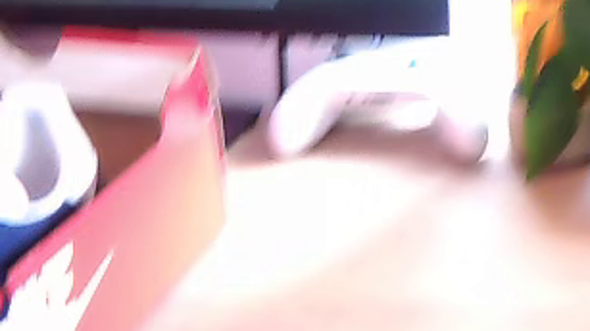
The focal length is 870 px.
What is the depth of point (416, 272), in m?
0.466
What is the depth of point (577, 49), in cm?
44.9
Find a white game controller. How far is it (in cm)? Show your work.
Pixel: (389, 76)
Endpoints: (282, 96), (462, 102)
Span in pixels = √((462 − 282)² + (102 − 96)²) = 180 px
Real span ≈ 12.8 cm
Depth = focal length × real span / span in pixels = 870 × 12.8 / 180 = 61.9 cm
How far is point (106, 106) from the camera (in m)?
0.491
